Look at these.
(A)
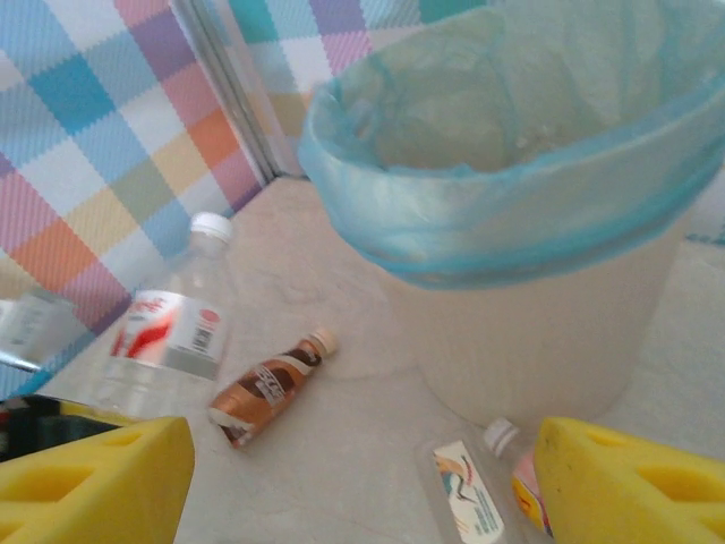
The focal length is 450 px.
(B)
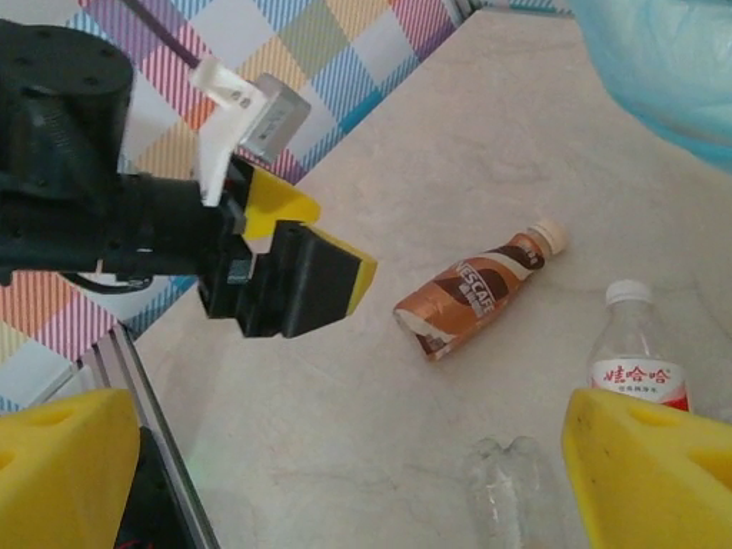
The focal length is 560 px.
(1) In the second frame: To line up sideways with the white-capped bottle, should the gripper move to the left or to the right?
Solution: right
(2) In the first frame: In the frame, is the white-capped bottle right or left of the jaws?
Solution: left
